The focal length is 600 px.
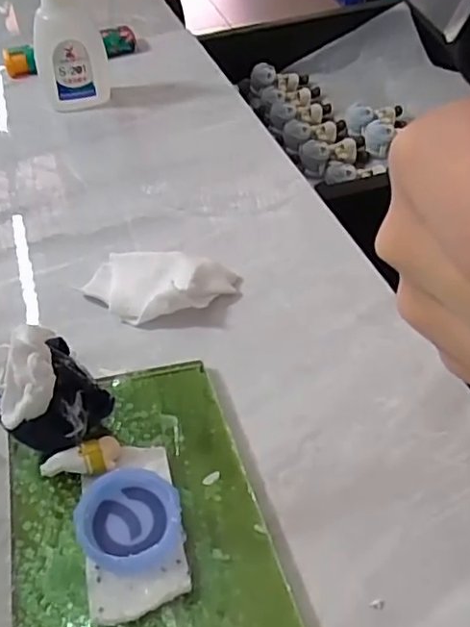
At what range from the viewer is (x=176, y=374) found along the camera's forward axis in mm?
192

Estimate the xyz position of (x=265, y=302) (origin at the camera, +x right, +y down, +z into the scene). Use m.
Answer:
(0.011, -0.004, 0.220)

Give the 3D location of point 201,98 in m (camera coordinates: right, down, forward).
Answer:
(-0.018, -0.115, 0.323)

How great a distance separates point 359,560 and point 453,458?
0.042m

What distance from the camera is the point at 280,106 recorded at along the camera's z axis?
596 millimetres

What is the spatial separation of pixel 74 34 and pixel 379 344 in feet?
0.704

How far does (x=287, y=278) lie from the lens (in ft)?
0.747

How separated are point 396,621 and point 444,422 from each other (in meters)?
0.060

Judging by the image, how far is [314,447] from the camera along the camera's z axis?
178mm

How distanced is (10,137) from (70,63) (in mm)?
49

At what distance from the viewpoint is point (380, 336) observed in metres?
0.206

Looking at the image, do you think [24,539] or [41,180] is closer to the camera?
[24,539]

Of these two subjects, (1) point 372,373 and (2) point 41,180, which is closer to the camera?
(1) point 372,373

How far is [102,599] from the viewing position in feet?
0.464

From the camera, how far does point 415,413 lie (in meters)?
0.185

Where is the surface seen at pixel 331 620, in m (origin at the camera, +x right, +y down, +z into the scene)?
(0.023, 0.074, 0.145)

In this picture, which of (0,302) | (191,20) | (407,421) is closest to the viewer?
(407,421)

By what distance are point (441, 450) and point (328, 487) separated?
3.5cm

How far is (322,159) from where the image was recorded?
541mm

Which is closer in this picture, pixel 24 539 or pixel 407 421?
pixel 24 539

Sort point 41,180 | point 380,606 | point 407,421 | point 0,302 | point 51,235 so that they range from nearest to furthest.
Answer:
point 380,606 < point 407,421 < point 0,302 < point 51,235 < point 41,180

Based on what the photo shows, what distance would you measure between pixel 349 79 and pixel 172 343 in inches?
21.91

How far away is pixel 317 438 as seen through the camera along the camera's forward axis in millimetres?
180
